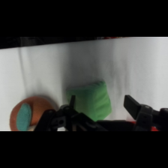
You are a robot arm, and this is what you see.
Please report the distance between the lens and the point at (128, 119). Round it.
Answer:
0.24 metres.
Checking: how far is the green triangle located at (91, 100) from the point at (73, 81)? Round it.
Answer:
0.07 metres.
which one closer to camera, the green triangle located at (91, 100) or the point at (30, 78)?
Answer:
The green triangle located at (91, 100).
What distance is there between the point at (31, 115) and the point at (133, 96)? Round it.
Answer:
0.23 metres.
